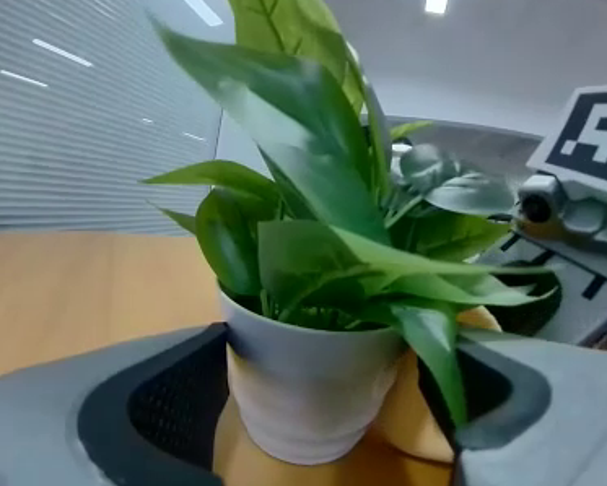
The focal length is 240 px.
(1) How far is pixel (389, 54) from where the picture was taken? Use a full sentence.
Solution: Pixel (389, 54) lies at roughly 2.66 m from the camera.
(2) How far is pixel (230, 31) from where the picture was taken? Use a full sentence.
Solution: Pixel (230, 31) lies at roughly 1.04 m from the camera.
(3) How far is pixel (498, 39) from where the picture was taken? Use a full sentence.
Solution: Pixel (498, 39) lies at roughly 1.86 m from the camera.
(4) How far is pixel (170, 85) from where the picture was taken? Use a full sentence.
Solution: Pixel (170, 85) lies at roughly 0.84 m from the camera.
